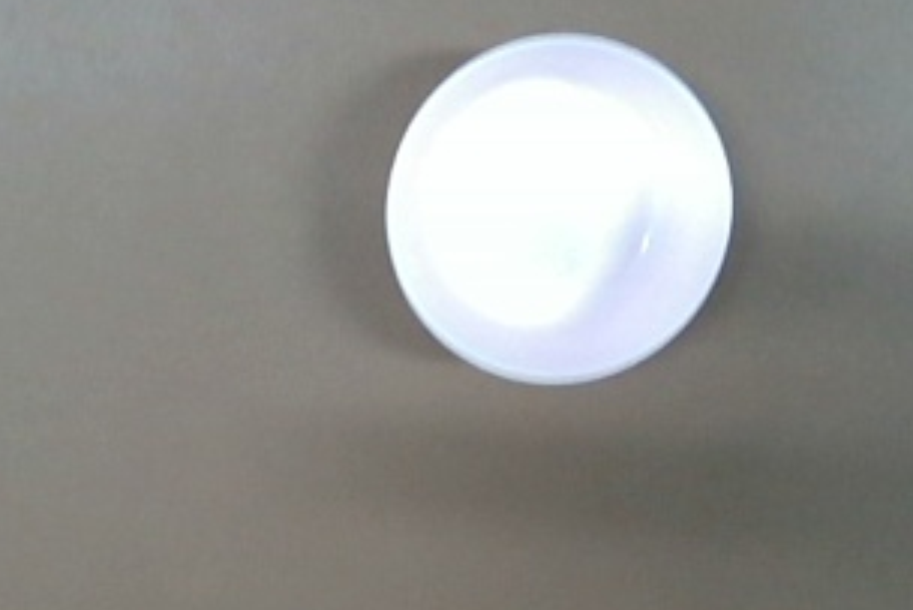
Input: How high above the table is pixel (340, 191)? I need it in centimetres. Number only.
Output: 0.0
